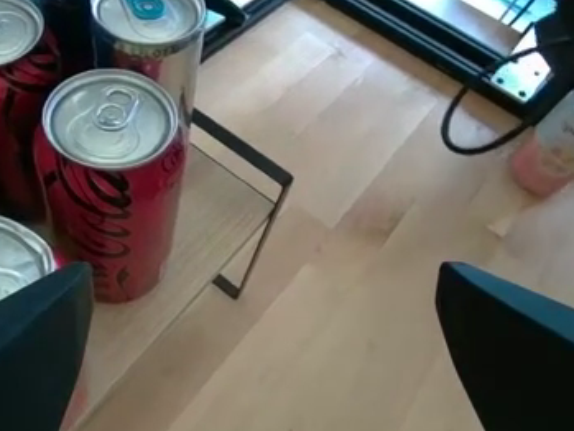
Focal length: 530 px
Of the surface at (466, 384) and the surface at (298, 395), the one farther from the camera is the surface at (298, 395).
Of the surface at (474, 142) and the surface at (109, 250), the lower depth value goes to the surface at (109, 250).
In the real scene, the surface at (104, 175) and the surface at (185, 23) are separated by 3.2 inches, point to point.
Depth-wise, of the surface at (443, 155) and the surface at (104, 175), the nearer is the surface at (104, 175).
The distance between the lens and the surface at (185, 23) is 9.1 inches.
